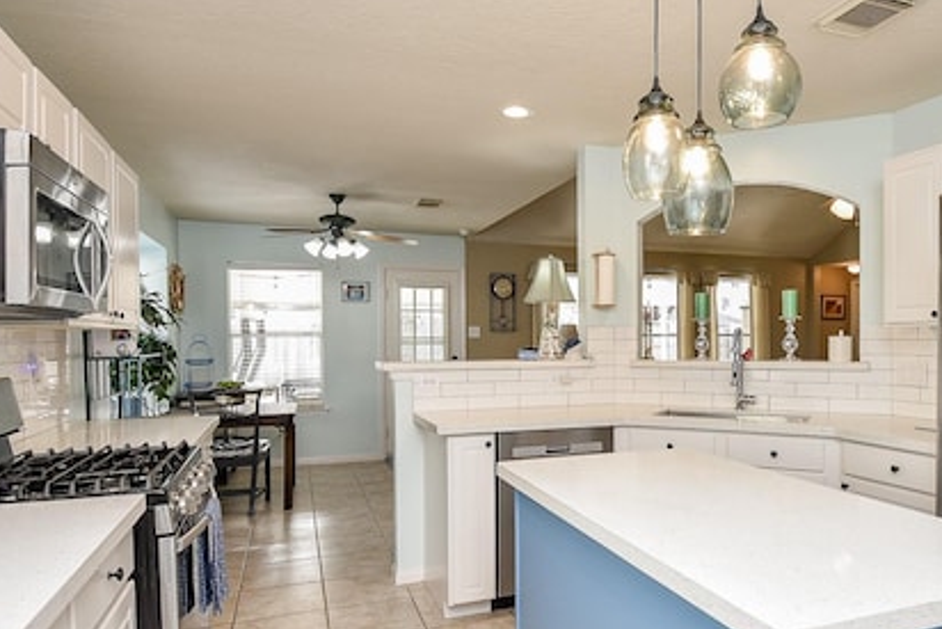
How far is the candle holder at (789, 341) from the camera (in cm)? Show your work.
Endpoints: (790, 317), (789, 361)
Actual size ~ 24.3 cm
Size in the image = sqrt((790 - 789)**2 + (361 - 317)**2) = 44 px
Focal length ~ 700 px
Distance = focal length * actual size / size in the image = 700 * 24.3 / 44 = 386.6 cm
